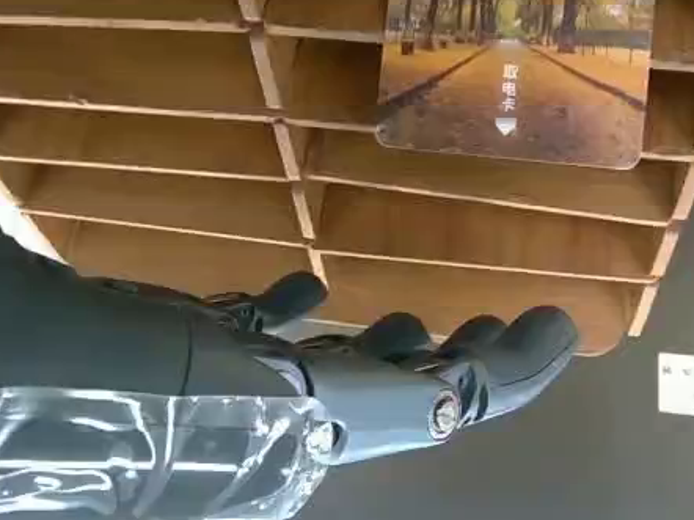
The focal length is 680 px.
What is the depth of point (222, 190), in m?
0.221
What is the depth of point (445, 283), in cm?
22.5
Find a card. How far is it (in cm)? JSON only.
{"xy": [520, 22], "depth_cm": 13.6}
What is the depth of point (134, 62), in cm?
17.7
